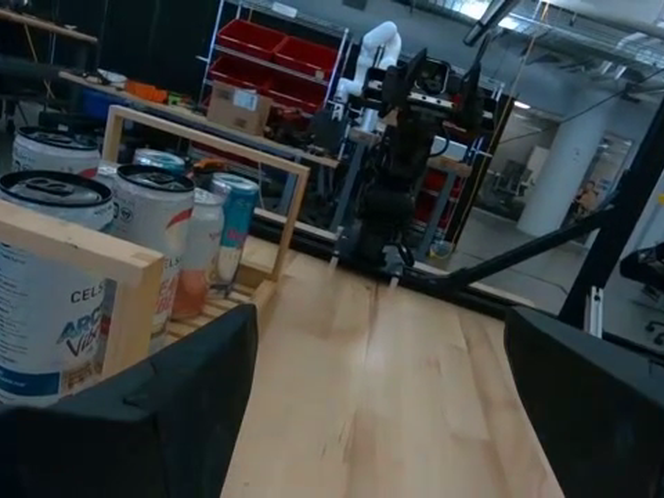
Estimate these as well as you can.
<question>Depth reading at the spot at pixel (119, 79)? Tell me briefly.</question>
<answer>Close to 9.6 ft.</answer>
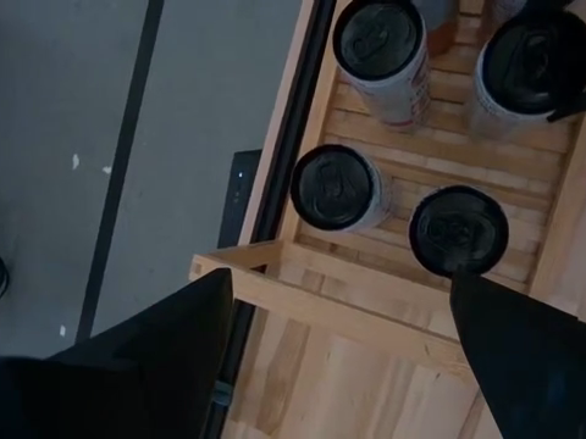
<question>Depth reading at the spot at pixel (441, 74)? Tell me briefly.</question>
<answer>Close to 1.2 ft.</answer>
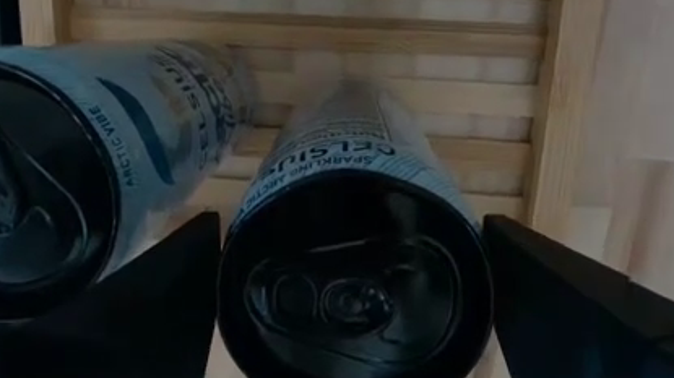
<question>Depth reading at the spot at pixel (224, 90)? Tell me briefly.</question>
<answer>Close to 0.6 ft.</answer>
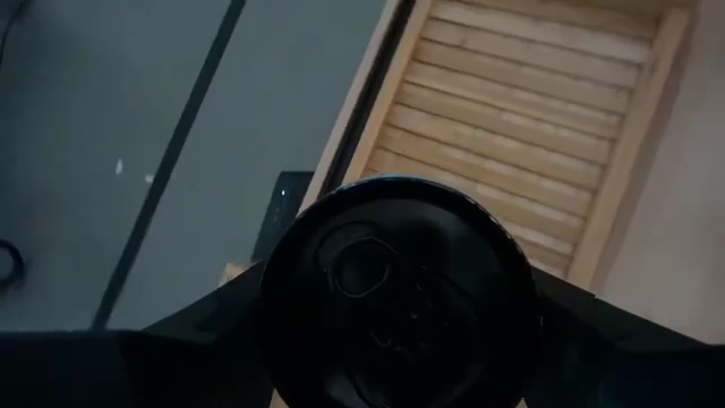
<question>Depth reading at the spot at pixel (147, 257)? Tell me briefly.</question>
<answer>Close to 4.6 ft.</answer>
